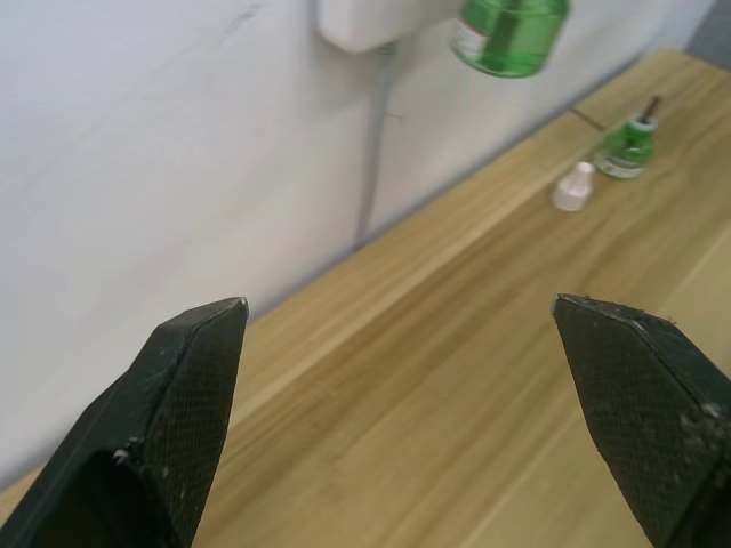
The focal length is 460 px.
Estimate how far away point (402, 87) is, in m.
0.277
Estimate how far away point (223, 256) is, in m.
0.258
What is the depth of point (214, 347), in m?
0.082
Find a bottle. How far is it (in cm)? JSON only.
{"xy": [504, 39], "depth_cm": 18.2}
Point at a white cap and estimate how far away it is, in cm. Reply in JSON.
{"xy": [575, 188], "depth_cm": 38.7}
